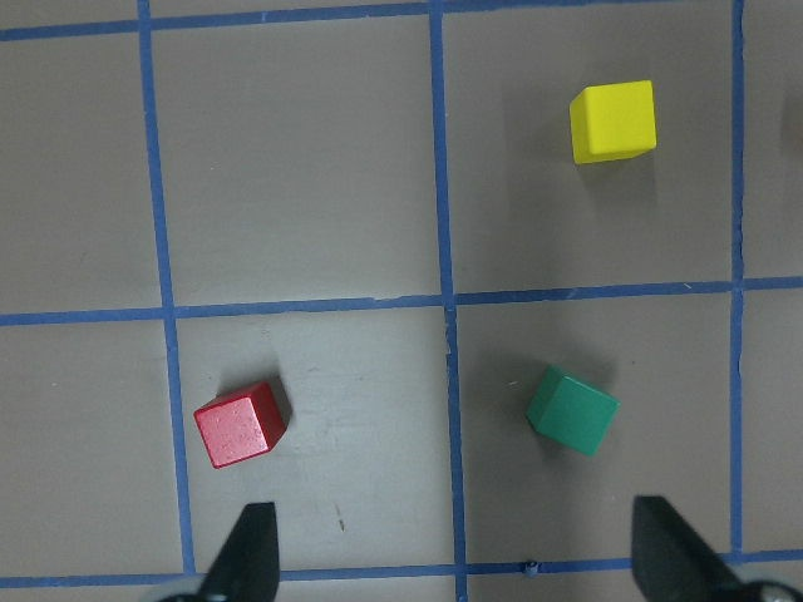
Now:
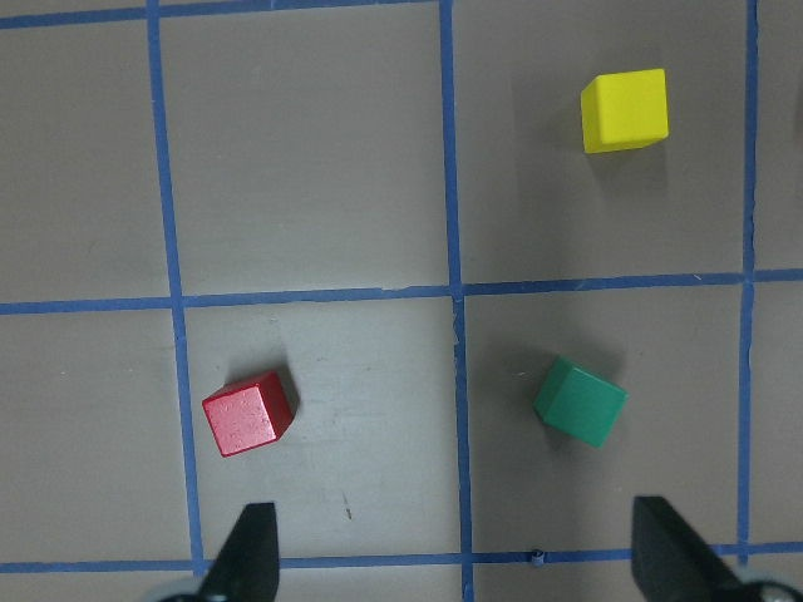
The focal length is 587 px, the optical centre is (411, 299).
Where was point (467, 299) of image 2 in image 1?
[459, 308]
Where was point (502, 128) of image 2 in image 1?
[492, 139]
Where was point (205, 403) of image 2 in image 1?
[196, 414]
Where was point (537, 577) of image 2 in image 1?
[531, 587]
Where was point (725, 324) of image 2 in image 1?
[716, 332]
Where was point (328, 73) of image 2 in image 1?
[319, 85]
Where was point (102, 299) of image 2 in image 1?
[93, 310]
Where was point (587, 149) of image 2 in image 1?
[577, 160]
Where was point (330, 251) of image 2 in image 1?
[322, 261]
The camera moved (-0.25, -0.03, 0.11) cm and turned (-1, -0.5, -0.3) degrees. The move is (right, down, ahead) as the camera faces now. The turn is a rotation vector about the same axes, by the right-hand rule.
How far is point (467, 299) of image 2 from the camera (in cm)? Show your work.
Match in image 1: (459, 308)
Lens distortion: small
Without the rotation = (459, 308) rotated by (1, 0.5, 0.3) degrees = (464, 298)
Disparity in x = 464 - 467 = -3 px, too small to triangulate
Depth ≈ 50.9 cm
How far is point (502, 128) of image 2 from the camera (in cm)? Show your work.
Match in image 1: (492, 139)
Lens distortion: small
Without the rotation = (492, 139) rotated by (1, 0.5, 0.3) degrees = (499, 128)
Disparity in x = 499 - 502 = -3 px, too small to triangulate
Depth ≈ 48.4 cm
